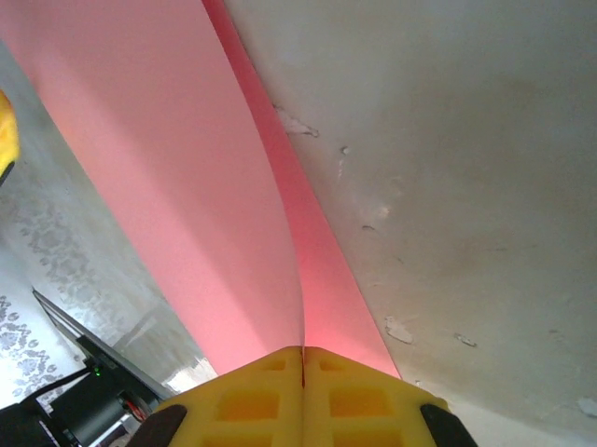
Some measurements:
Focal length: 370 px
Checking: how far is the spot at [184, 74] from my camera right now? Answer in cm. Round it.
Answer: 9
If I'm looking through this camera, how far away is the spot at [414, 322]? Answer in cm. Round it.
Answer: 8
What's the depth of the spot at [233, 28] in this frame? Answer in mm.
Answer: 74
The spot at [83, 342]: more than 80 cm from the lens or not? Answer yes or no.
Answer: no
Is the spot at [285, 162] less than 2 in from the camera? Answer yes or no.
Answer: no
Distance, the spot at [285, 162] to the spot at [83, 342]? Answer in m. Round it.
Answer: 0.49
